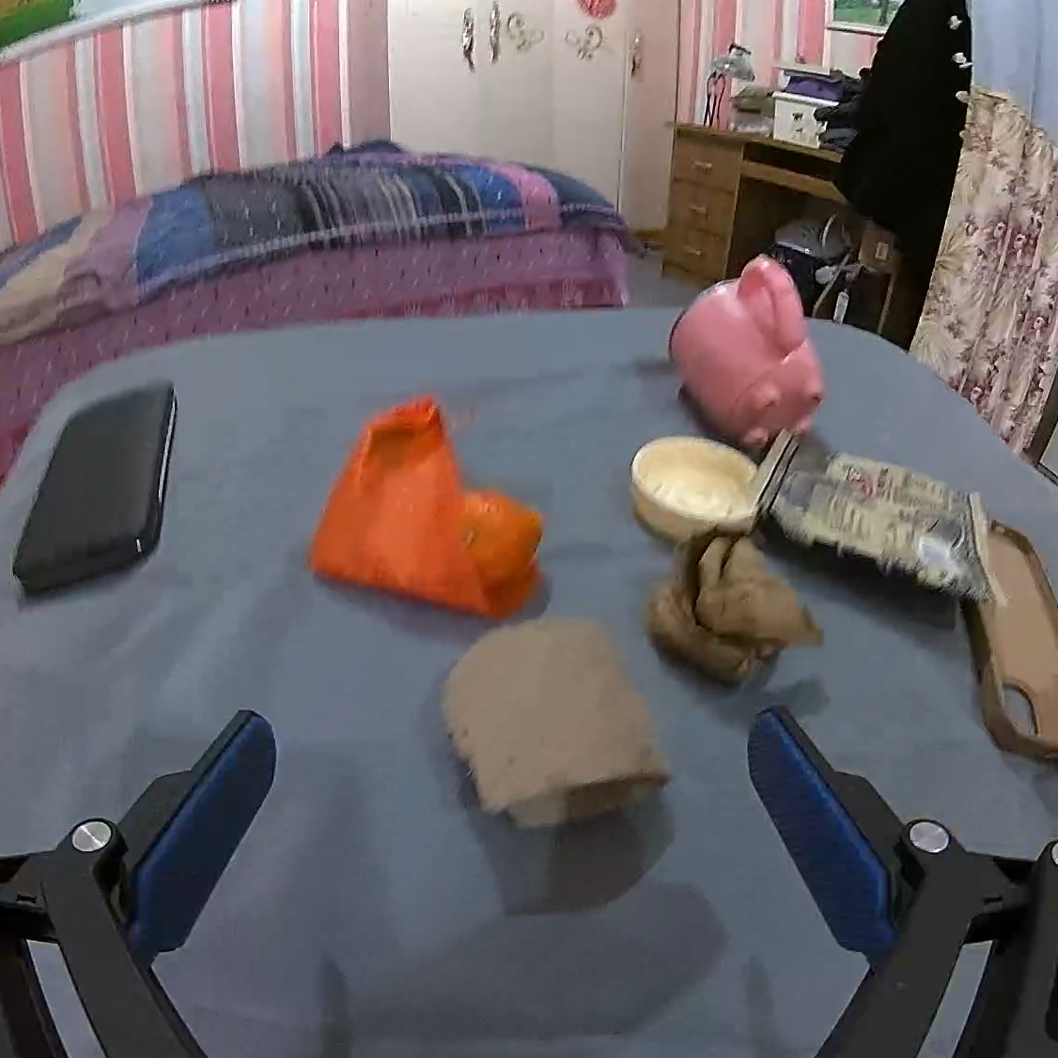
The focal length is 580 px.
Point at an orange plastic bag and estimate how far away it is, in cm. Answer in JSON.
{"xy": [401, 526], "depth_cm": 20.3}
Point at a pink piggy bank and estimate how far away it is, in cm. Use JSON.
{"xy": [740, 348], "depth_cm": 26.4}
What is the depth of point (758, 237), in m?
1.97
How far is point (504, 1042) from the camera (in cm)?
10.3
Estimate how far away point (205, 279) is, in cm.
81.6
